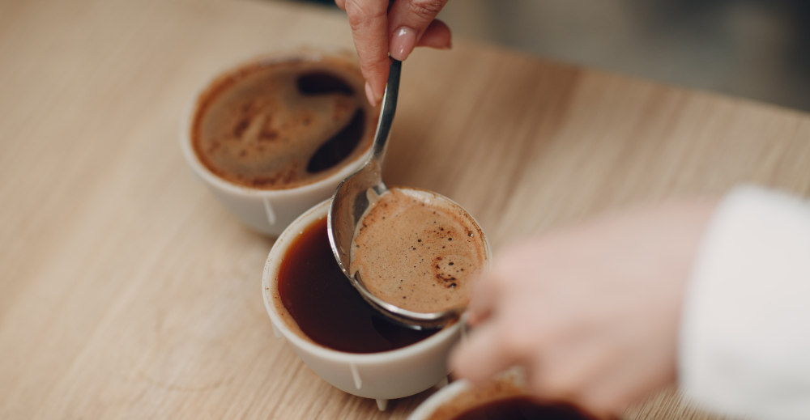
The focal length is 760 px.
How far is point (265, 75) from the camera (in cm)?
41.9
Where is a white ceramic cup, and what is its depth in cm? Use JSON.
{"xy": [354, 365], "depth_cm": 27.5}
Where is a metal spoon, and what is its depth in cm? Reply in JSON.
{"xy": [358, 205], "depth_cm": 33.1}
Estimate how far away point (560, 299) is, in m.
0.221
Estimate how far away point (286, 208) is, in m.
0.346
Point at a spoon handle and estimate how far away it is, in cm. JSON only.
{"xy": [386, 113], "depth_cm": 34.9}
